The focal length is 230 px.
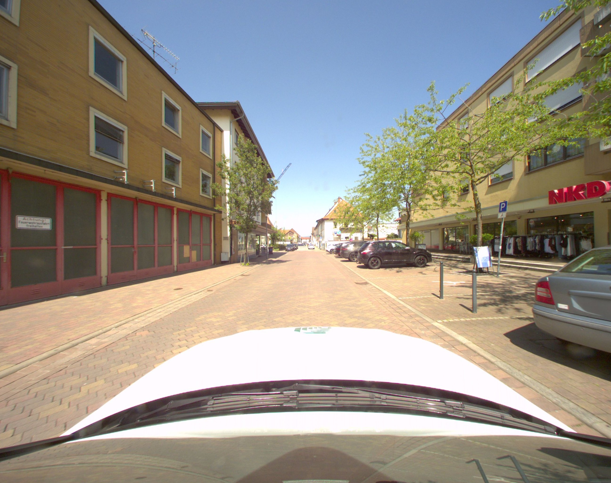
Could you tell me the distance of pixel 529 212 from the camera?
12299 mm

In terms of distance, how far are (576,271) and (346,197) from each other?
104 ft

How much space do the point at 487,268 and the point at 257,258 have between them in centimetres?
1927

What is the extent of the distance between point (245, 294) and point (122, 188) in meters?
6.41

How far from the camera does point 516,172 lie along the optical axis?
14523mm

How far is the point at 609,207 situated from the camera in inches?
395

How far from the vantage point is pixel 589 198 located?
9.05 metres

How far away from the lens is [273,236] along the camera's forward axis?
47679mm

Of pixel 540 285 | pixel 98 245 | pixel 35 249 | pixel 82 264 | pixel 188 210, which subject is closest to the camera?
pixel 540 285

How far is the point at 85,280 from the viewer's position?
774 centimetres

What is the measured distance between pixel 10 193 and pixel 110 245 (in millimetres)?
3015

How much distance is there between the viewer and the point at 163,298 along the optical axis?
6586 millimetres

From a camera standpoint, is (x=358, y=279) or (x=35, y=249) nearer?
(x=35, y=249)

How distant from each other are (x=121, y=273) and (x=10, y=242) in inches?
132

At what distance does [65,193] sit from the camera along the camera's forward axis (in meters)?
7.20

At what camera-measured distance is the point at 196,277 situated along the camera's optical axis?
1078 cm

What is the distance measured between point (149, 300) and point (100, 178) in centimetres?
474

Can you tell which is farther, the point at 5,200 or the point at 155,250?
the point at 155,250

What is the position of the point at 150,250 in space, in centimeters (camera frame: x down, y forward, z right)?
(45, 1054, -733)

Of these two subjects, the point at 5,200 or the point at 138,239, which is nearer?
the point at 5,200

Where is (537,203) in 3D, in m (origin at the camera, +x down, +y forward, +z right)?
(-1.75, 11.15, 11.09)

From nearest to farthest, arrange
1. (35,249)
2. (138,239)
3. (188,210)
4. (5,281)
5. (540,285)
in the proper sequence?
(540,285)
(5,281)
(35,249)
(138,239)
(188,210)

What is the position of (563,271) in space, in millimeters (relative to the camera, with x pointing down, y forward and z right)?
(394, 2957, 3285)
